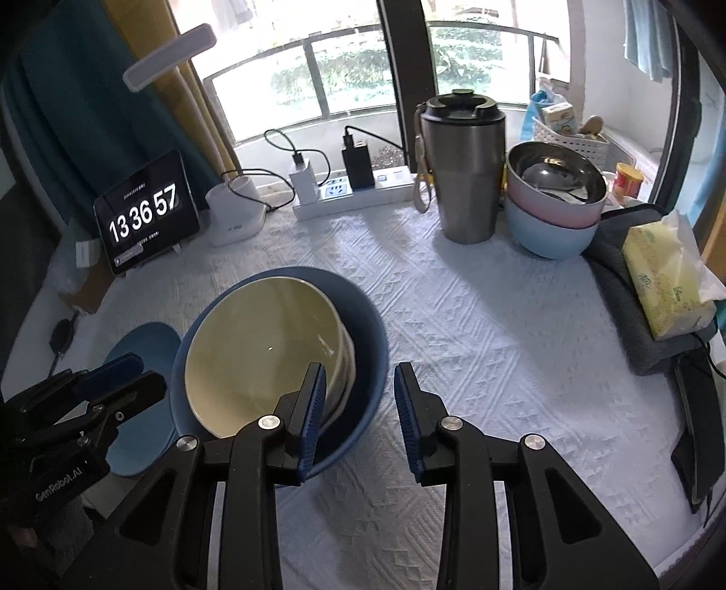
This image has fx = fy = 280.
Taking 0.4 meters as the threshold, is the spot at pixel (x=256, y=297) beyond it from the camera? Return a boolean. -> false
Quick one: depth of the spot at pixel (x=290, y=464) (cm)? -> The spot at pixel (x=290, y=464) sits about 7 centimeters away.
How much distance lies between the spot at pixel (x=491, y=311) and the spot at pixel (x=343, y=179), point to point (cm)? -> ~31 centimeters
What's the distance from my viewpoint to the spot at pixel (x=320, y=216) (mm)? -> 407 millimeters, roughly.
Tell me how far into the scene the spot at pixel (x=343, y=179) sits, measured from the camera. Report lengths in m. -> The depth is 0.42 meters.
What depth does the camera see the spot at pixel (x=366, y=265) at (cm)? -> 32 centimeters, roughly.
